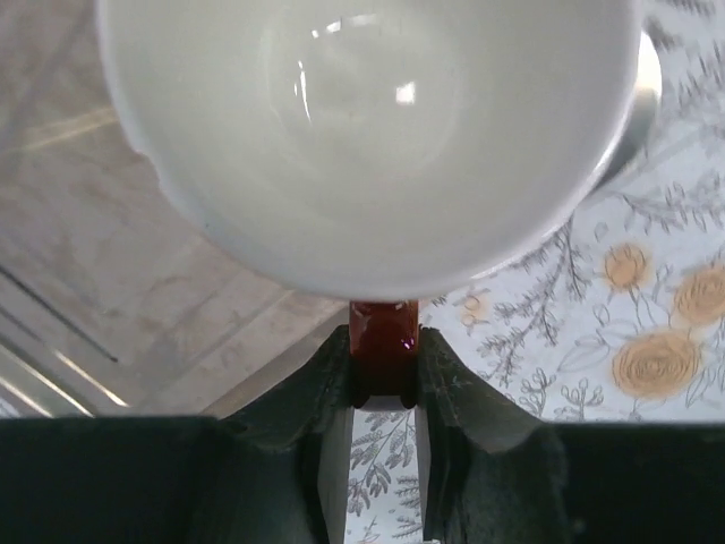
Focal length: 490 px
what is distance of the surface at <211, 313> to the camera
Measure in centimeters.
About 24.7 centimeters
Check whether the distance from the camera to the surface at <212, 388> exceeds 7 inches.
Yep
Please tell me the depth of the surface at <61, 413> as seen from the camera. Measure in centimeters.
About 29.8 centimeters
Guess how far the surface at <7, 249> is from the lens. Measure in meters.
About 0.249 meters
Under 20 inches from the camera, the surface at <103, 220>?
Yep
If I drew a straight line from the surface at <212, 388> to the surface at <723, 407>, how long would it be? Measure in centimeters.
About 26.2 centimeters
